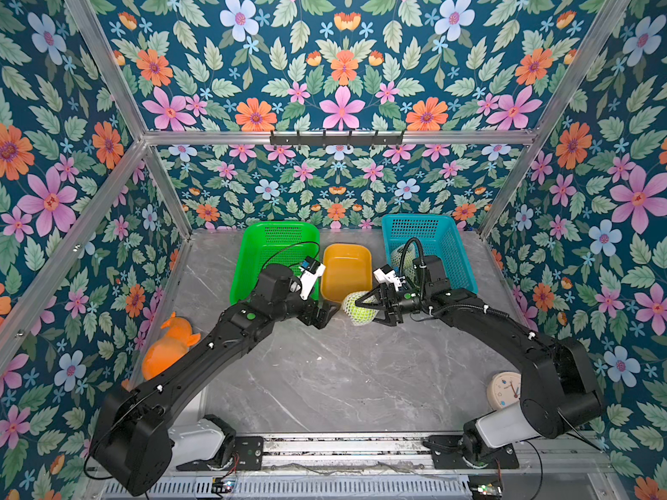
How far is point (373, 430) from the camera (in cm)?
79.8
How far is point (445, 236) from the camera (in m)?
1.135
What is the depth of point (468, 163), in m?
1.036
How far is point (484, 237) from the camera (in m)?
1.266
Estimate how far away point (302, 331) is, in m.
0.963
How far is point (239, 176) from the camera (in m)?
1.079
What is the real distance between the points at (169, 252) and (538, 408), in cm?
115.2
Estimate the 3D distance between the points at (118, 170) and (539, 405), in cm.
104.9
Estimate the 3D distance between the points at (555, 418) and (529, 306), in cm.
69.8
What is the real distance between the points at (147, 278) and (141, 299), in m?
0.074
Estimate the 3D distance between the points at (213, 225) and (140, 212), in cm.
30.1
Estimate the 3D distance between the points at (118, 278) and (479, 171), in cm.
117.9
